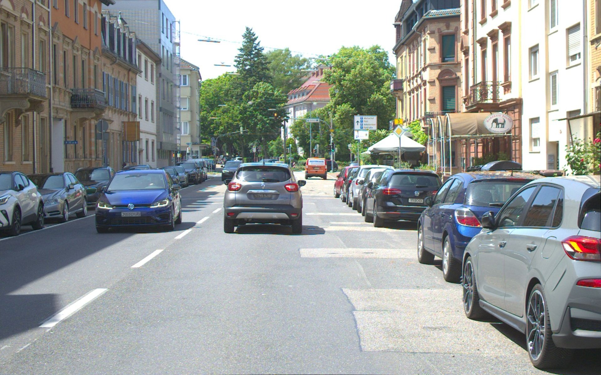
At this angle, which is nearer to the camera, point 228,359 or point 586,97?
point 228,359

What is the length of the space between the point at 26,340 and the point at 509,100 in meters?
39.5

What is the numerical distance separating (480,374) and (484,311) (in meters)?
2.26

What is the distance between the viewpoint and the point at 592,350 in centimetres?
734

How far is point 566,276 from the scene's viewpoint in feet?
24.8

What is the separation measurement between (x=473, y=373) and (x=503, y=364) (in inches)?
24.3

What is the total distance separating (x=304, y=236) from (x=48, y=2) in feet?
83.9

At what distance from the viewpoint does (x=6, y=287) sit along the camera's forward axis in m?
13.9

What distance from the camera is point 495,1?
49768mm

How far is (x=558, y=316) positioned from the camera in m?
7.48

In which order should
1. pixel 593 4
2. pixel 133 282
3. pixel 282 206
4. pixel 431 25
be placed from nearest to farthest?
1. pixel 133 282
2. pixel 282 206
3. pixel 593 4
4. pixel 431 25

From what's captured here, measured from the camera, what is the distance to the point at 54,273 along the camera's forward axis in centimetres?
1557

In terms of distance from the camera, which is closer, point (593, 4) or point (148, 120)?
point (593, 4)

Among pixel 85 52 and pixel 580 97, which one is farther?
pixel 85 52

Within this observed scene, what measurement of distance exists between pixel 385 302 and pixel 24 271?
6.36m

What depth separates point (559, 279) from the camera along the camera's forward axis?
7.63 meters

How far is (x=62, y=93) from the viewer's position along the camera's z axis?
4731 centimetres

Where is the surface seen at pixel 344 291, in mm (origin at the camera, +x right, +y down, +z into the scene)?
(579, 1344, 13500)

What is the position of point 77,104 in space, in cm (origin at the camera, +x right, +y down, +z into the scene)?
(-1064, -378, 5153)

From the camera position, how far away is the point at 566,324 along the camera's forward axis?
7.53m

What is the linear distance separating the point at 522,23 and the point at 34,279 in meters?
32.8

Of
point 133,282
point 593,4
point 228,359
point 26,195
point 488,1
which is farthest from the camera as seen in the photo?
point 488,1

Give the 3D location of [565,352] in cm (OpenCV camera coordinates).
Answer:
(189, 119, 759)
